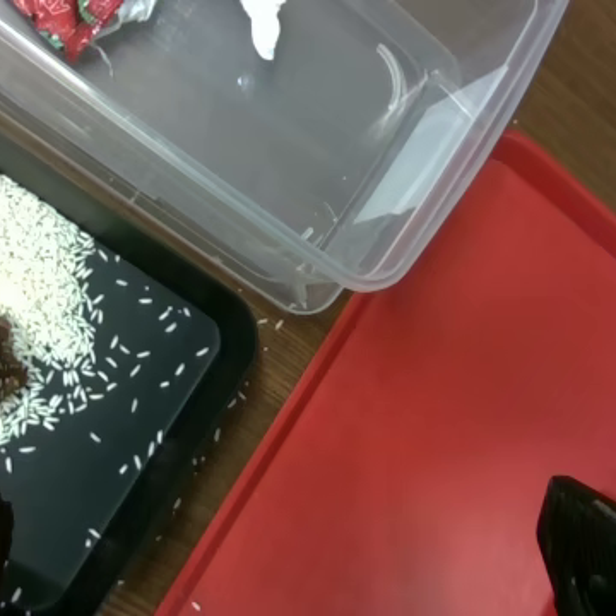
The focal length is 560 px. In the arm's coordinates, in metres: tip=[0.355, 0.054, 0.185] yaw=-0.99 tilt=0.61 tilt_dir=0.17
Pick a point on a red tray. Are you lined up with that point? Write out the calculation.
Red tray: at (526, 368)
Where the gripper would land if lowered vertically: (170, 410)
Error right in the picture ~ 0.216 m
Error up in the picture ~ 0.022 m
Picture right, in the arm's axes = (cos(yaw), sin(yaw)) = (cos(-0.99), sin(-0.99)) = (0.549, -0.836)
Picture up, in the arm's axes = (-sin(yaw), cos(yaw)) = (0.836, 0.549)
Move = error right * picture right + error up * picture up = 0.216 * (0.549, -0.836) + 0.022 * (0.836, 0.549) = (0.137, -0.168) m
Target = tip + move = (0.355, 0.054) + (0.137, -0.168) = (0.492, -0.114) m
Length of the move = sqrt(0.137**2 + (-0.168)**2) = 0.217 m
Lined up (within 0.02 m)? 0.217 >= 0.02, so no
